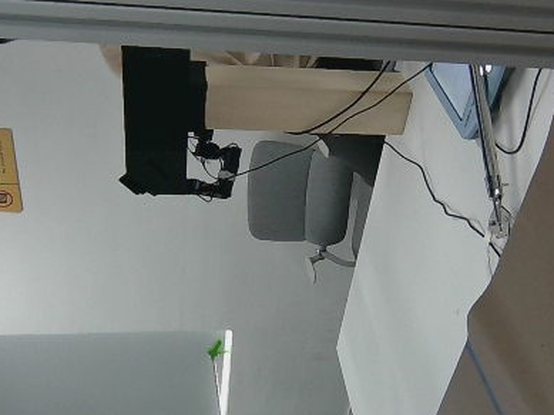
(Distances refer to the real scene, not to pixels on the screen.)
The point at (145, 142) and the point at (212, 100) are 15.4 cm apart.
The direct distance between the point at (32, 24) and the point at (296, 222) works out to 227.3 cm.
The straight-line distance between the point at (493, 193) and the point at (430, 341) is 38.3 cm.
